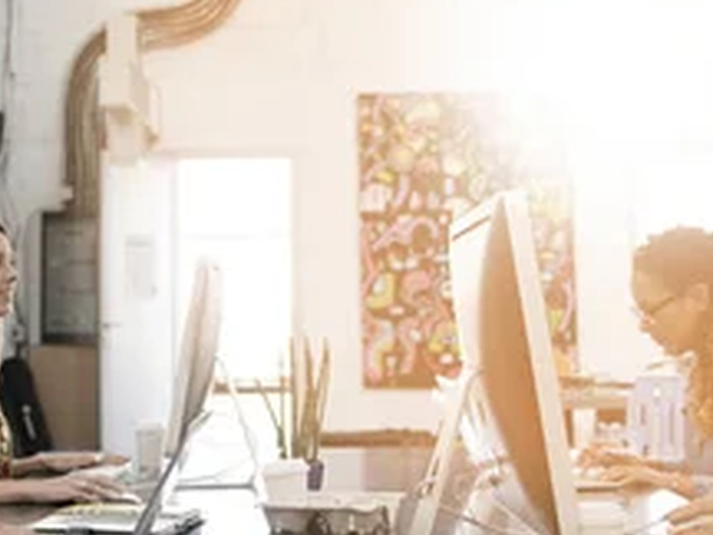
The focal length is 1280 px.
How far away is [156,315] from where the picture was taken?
6.70 meters

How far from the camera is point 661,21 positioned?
714cm

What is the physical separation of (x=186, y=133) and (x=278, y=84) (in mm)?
587

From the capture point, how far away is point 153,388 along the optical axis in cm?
665

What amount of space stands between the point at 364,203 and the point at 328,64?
2.66ft

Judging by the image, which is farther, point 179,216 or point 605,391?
point 179,216

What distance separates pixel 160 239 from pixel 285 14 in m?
1.48

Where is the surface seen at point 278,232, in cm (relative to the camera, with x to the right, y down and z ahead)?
(-46, -21, 757)

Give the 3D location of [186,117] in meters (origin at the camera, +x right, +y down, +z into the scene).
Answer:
(-0.95, -0.84, 7.09)

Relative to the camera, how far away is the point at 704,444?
2.69m

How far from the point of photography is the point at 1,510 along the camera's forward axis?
2.16 m

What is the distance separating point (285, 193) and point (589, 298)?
1905mm

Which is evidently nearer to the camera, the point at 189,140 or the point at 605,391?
the point at 605,391

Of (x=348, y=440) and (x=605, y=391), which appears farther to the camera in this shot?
(x=348, y=440)

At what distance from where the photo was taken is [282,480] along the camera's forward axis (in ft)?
6.29

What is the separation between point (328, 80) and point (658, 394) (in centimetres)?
477

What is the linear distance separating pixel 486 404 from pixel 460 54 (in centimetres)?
569

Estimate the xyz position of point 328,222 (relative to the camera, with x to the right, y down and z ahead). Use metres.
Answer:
(-0.16, -0.25, 7.05)

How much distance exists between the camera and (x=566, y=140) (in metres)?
7.06

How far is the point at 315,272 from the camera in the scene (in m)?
7.03

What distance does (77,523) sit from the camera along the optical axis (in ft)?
6.08
